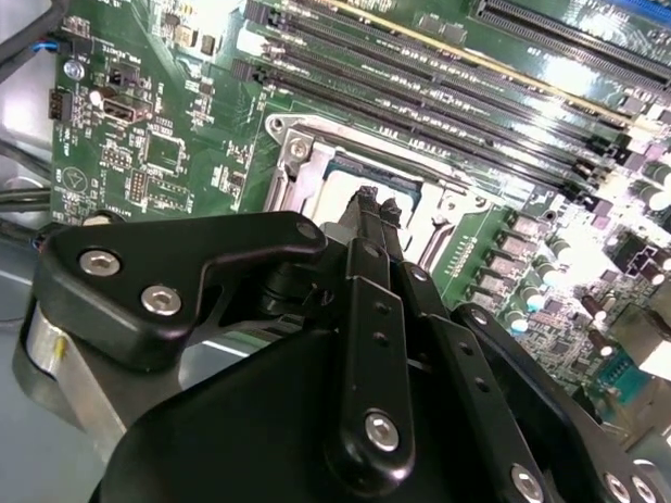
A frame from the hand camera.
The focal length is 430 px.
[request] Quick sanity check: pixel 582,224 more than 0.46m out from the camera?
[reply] no
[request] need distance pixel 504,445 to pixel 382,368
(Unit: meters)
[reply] 0.023m
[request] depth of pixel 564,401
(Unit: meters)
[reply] 0.097m
